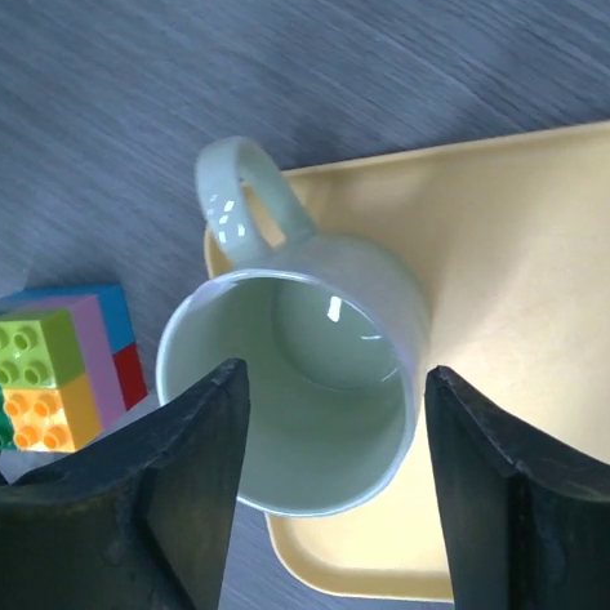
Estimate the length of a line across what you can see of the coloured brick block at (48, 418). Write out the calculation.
True size ≈ 3.7 cm
Edge pixels: (12, 425), (95, 409)
Size in the image = √((95 − 12)² + (425 − 409)²) = 85 px
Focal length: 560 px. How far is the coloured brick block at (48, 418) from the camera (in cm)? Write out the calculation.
Depth = focal length × true size / size in the image = 560 × 3.7 / 85 = 24.4 cm
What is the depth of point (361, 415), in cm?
24.0
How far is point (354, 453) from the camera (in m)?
0.211
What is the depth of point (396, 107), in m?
0.228
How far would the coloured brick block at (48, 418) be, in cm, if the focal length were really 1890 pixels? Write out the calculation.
Depth = focal length × true size / size in the image = 1890 × 3.7 / 85 = 82.3 cm
